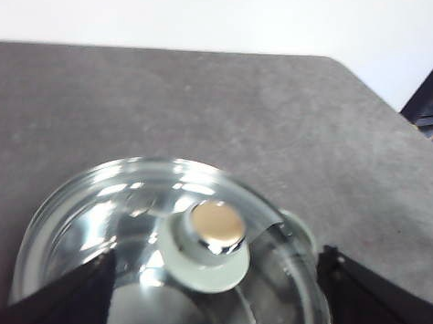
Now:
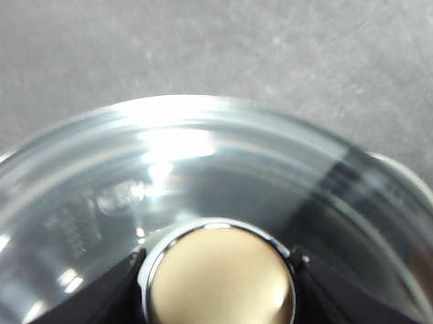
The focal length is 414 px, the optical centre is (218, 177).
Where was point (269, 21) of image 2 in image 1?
[231, 127]
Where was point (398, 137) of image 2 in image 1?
[304, 221]
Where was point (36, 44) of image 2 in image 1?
[66, 102]
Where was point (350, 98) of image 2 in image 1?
[277, 189]
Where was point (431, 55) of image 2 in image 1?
[333, 175]
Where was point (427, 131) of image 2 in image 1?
[322, 222]
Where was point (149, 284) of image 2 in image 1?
[192, 214]
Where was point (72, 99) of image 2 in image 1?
[87, 145]
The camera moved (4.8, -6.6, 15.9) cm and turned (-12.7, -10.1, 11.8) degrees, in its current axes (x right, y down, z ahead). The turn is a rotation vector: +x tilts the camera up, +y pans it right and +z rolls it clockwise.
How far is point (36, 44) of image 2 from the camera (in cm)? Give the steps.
In image 1: (66, 102)
Lens distortion: small
Without the rotation = (66, 102) rotated by (12.7, 10.1, -11.8) degrees = (117, 35)
Parallax in x = 117 − 36 = 81 px
Pixels from centre = 117 − 218 = -101 px
Depth = (focal length × move right − pixels from centre × move ahead) / parallax = (414 × 4.8 − (-101) × 15.9) / 81 = (1987.2 − (-1605.9)) / 81 = 3593.1 / 81 = 44.4 cm
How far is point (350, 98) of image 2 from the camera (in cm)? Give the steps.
In image 1: (277, 189)
Lens distortion: small
Without the rotation = (277, 189) rotated by (12.7, 10.1, -11.8) degrees = (348, 74)
Parallax in y = 74 − 98 = -24 px
Pixels from centre = 74 − 177 = -103 px
Depth = (focal length × move down − pixels from centre × move ahead) / parallax = (414 × (-6.6) − (-103) × 15.9) / (-24) = (-2732.4 − (-1637.7)) / (-24) = -1094.7 / (-24) = 45.6 cm
